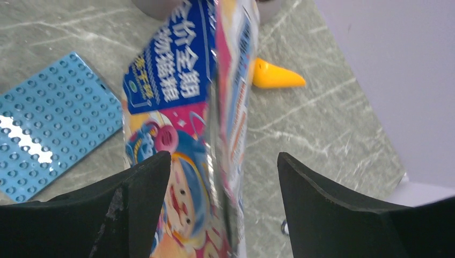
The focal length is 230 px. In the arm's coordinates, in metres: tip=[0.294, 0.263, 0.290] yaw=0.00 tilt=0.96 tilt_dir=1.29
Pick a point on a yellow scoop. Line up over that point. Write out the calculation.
Yellow scoop: at (272, 77)
Going straight down, the gripper lands at: (210, 153)
Gap right in the picture ≈ 0.177 m
Gap up in the picture ≈ 0.123 m
Picture right, in the arm's axes = (cos(yaw), sin(yaw)) = (cos(0.00), sin(0.00)) = (1.000, 0.000)
Picture up, in the arm's axes = (-sin(yaw), cos(yaw)) = (0.000, 1.000)
Move = gap right * picture right + gap up * picture up = 0.177 * (1.000, 0.000) + 0.123 * (0.000, 1.000) = (0.177, 0.123) m
Goal = tip + move = (0.294, 0.263) + (0.177, 0.123) = (0.471, 0.386) m
Length of the move = sqrt(0.177^2 + 0.123^2) = 0.216 m
Lined up to begin with (within 0.02 m)? 0.216 >= 0.02, so no
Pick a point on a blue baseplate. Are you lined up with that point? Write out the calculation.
Blue baseplate: at (60, 109)
Going straight down, the gripper lands at: (210, 153)
Gap right in the picture ≈ -0.159 m
Gap up in the picture ≈ 0.052 m
Picture right, in the arm's axes = (cos(yaw), sin(yaw)) = (cos(0.00), sin(0.00)) = (1.000, 0.000)
Picture up, in the arm's axes = (-sin(yaw), cos(yaw)) = (0.000, 1.000)
Move = gap right * picture right + gap up * picture up = -0.159 * (1.000, 0.000) + 0.052 * (0.000, 1.000) = (-0.159, 0.052) m
Goal = tip + move = (0.294, 0.263) + (-0.159, 0.052) = (0.135, 0.315) m
Length of the move = sqrt((-0.159)^2 + 0.052^2) = 0.167 m
Lined up (within 0.02 m)? 0.167 >= 0.02, so no
